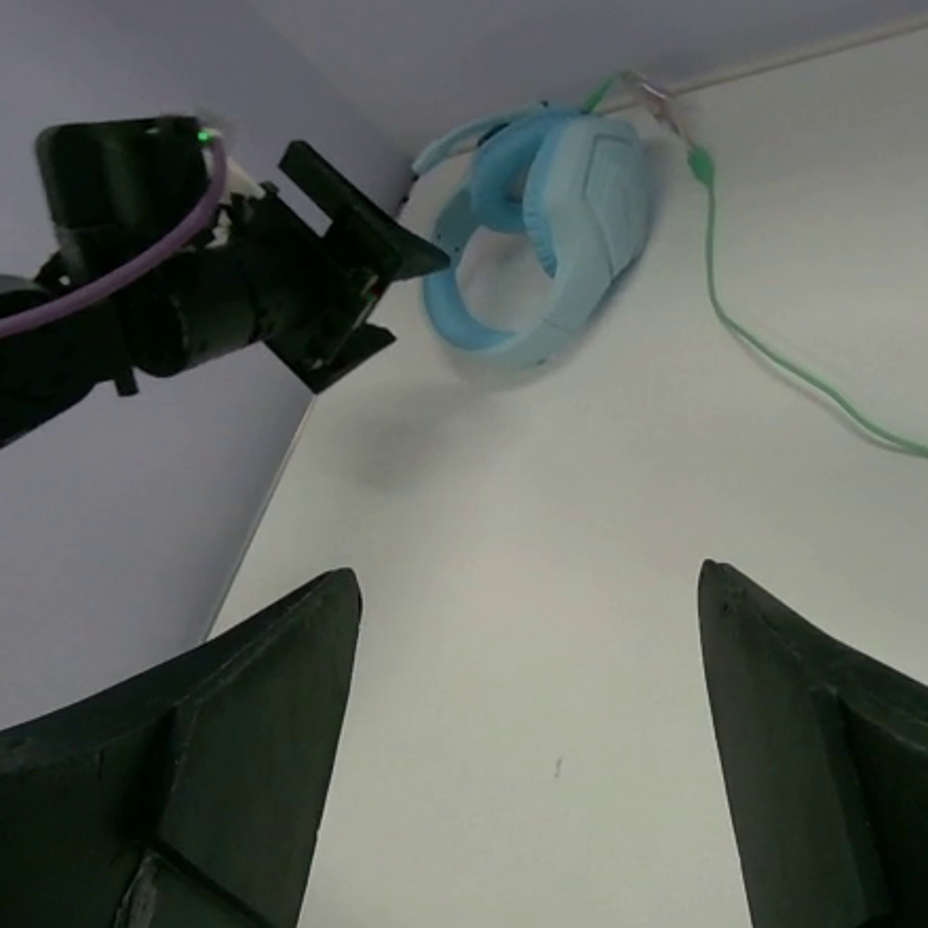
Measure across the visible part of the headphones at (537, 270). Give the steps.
Physical span ≈ 18.2 cm
Edge pixels: (527, 111), (544, 359)
Span in the image = √((544 − 527)² + (359 − 111)²) = 249 px
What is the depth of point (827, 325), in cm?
47.9
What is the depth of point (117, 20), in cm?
70.5
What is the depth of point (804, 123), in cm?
56.1
